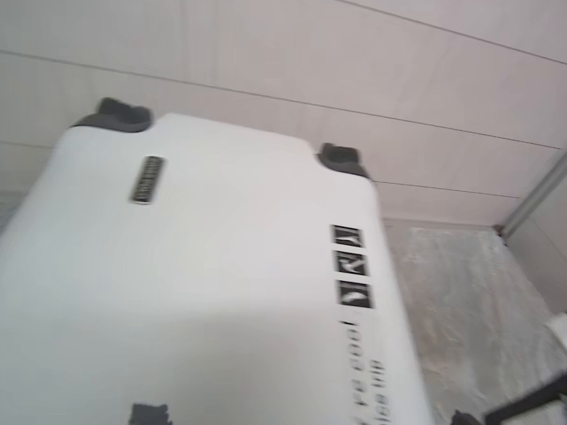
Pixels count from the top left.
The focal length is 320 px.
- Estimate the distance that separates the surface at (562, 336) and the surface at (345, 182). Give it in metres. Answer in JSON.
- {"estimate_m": 0.245}
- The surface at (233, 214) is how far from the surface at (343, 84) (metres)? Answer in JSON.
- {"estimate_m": 0.319}
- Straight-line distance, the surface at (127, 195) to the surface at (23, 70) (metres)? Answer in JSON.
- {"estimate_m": 0.320}
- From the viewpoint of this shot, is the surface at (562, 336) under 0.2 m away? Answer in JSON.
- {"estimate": false}
